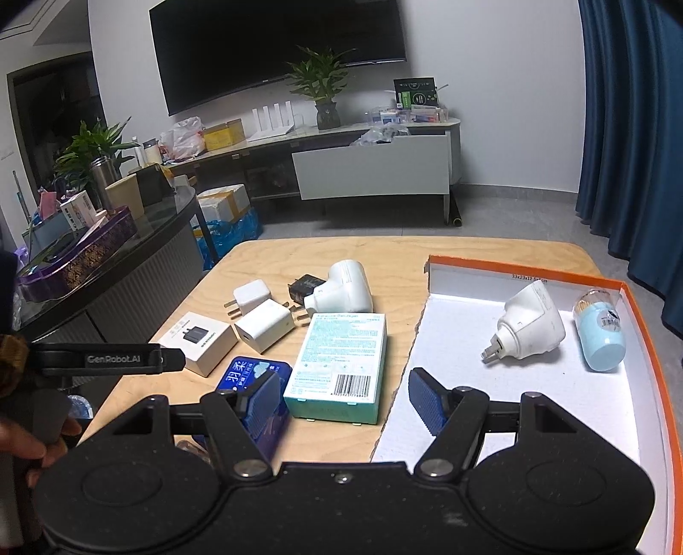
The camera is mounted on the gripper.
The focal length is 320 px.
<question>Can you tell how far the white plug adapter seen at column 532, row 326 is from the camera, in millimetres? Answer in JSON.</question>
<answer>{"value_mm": 226}</answer>
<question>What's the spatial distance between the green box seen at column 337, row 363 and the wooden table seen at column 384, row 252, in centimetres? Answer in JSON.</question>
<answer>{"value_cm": 23.1}</answer>
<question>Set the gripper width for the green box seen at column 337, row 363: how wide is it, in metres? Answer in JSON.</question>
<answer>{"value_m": 0.071}</answer>
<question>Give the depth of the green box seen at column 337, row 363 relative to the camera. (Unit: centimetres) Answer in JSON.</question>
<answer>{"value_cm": 24.8}</answer>
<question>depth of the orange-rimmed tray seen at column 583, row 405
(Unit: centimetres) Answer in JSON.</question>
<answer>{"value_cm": 19.8}</answer>
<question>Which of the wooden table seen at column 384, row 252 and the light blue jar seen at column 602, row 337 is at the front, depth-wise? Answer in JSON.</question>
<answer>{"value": "light blue jar"}</answer>
